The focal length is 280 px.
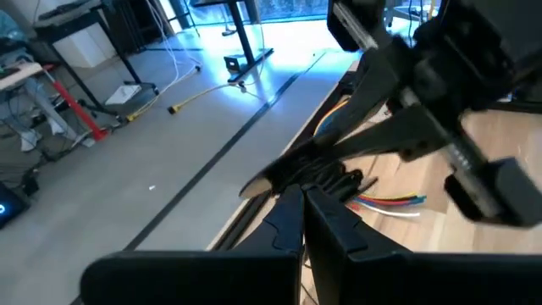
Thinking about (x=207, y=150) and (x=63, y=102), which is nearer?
(x=207, y=150)

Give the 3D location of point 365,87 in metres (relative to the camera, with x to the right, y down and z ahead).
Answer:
(0.057, -0.042, 0.170)

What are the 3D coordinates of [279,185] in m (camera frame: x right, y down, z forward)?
(0.004, 0.019, 0.170)

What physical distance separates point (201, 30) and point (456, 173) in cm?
494.8

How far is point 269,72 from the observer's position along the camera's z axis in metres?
2.85

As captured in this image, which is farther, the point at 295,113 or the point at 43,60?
the point at 43,60

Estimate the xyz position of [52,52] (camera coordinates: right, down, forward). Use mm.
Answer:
(-1998, -933, 2453)

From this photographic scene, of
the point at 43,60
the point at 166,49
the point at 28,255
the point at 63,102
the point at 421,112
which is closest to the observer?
the point at 421,112

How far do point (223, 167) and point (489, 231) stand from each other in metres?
1.66

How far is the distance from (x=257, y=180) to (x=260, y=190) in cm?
1.0

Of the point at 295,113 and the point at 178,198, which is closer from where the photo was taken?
the point at 178,198

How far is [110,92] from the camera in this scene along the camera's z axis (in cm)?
311.6

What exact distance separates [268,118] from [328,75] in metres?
0.75

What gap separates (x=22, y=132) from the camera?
2.52 m

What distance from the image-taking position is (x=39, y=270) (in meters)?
1.59

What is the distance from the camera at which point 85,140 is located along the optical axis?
2709 millimetres

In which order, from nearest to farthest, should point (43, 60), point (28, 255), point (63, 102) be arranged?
point (28, 255) → point (43, 60) → point (63, 102)

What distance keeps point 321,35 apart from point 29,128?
10.569ft

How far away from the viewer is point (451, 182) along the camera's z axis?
18.9 cm

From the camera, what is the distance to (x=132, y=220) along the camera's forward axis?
67.56 inches

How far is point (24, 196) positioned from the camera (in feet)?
7.03

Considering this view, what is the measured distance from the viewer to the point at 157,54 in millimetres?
4153

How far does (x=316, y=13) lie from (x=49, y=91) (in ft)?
9.93
